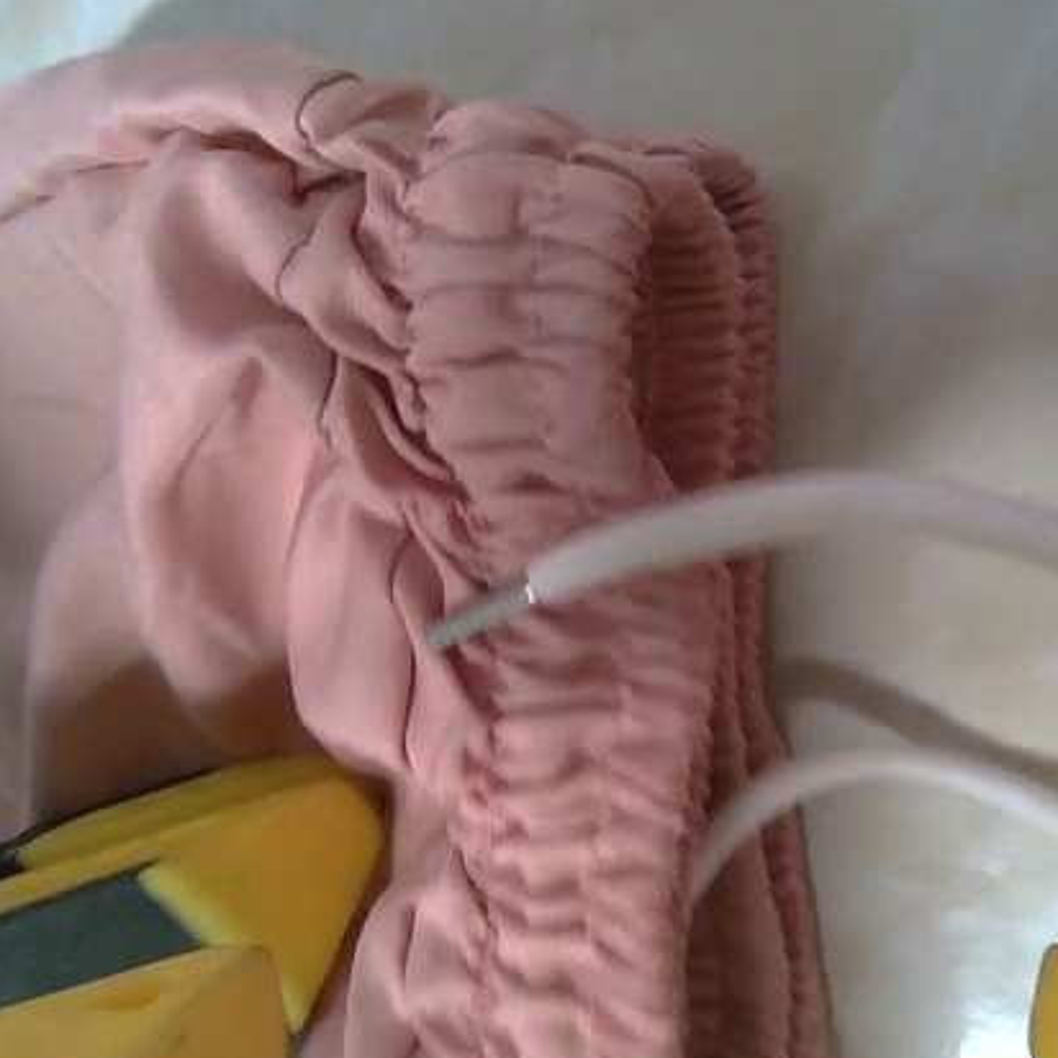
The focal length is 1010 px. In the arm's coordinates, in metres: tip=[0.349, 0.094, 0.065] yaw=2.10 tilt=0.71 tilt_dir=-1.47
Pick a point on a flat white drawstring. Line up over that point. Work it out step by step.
Flat white drawstring: at (910, 517)
Spot straight below the gripper: (904, 819)
Offset right in the image ≈ 0.000 m
Offset up in the image ≈ 0.040 m
Image right, in the arm's axes = (cos(yaw), sin(yaw)) = (cos(2.10), sin(2.10)) = (-0.505, 0.863)
Image up, in the arm's axes = (-sin(yaw), cos(yaw)) = (-0.863, -0.505)
Move = offset right · image right + offset up · image up = 0.000 · (-0.505, 0.863) + 0.040 · (-0.863, -0.505) = (-0.035, -0.020) m
Target = tip + move = (0.349, 0.094) + (-0.035, -0.020) = (0.314, 0.074) m
Distance to move = √((-0.035)² + (-0.020)²) = 0.040 m
Lined up before moving (within 0.02 m)? 0.040 ≥ 0.02, so no
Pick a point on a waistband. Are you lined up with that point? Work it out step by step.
Waistband: at (576, 376)
Spot straight below the gripper: (904, 819)
Offset right in the image ≈ -0.022 m
Offset up in the image ≈ 0.057 m
Image right, in the arm's axes = (cos(yaw), sin(yaw)) = (cos(2.10), sin(2.10)) = (-0.505, 0.863)
Image up, in the arm's axes = (-sin(yaw), cos(yaw)) = (-0.863, -0.505)
Move = offset right · image right + offset up · image up = -0.022 · (-0.505, 0.863) + 0.057 · (-0.863, -0.505) = (-0.038, -0.048) m
Target = tip + move = (0.349, 0.094) + (-0.038, -0.048) = (0.311, 0.046) m
Distance to move = √((-0.038)² + (-0.048)²) = 0.061 m
Lined up (within 0.02 m)? 0.061 ≥ 0.02, so no
